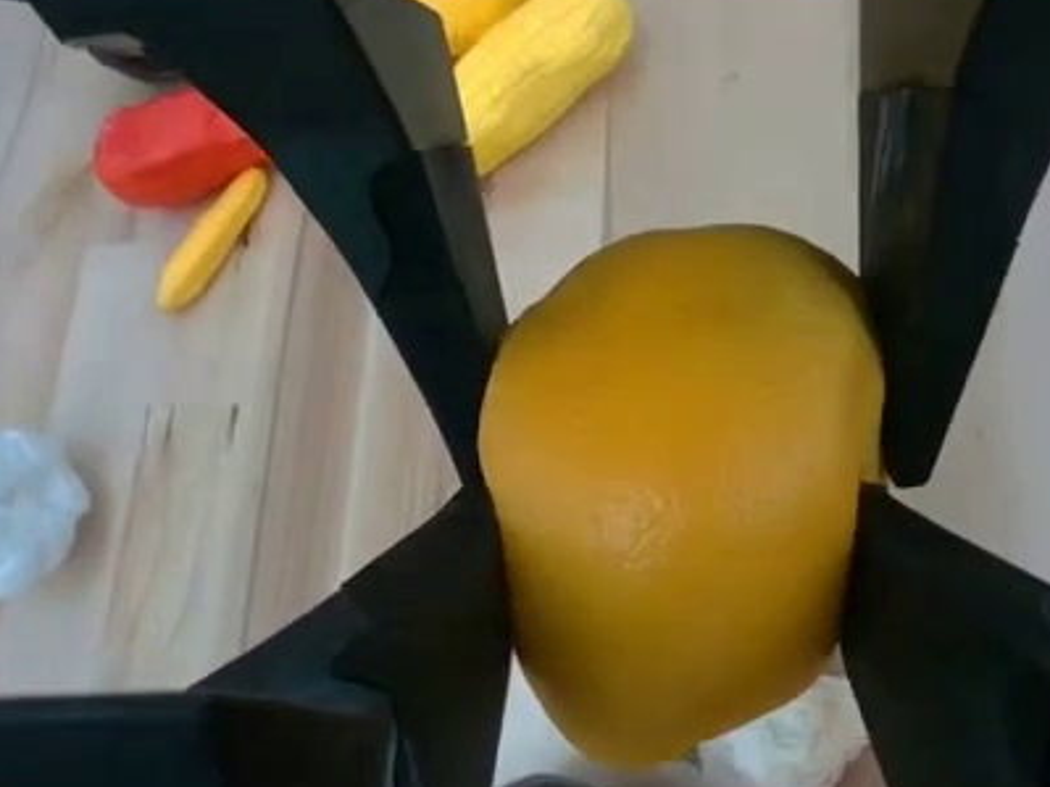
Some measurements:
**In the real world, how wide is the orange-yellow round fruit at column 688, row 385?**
4.3 cm.

